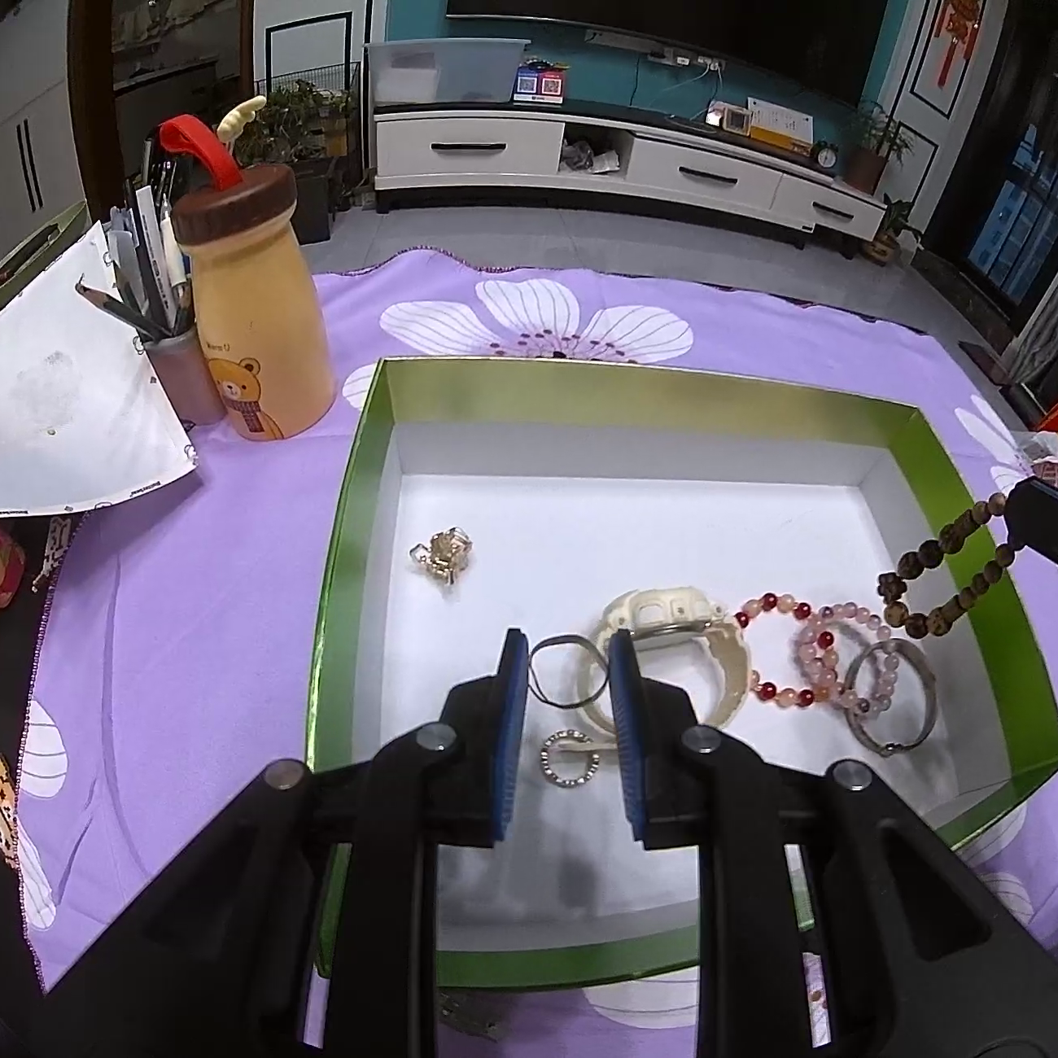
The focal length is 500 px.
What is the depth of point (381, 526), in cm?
19.1
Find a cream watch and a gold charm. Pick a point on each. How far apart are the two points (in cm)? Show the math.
Cream watch: pixel (679, 635), depth ≈ 18.0 cm
Gold charm: pixel (442, 556), depth ≈ 20.0 cm
Gap across the image ≈ 9.7 cm
Depth gap = 20.0 - 18.0 = 2.0 cm
Distance = √(gap across the image² + depth gap²) = √(9.7² + 2.0²) = 9.9 cm
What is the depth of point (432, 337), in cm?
30.7
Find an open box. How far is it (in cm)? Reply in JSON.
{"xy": [940, 472], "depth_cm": 20.9}
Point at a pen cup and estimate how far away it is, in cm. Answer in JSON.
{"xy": [180, 367], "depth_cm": 20.1}
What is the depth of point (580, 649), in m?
0.200
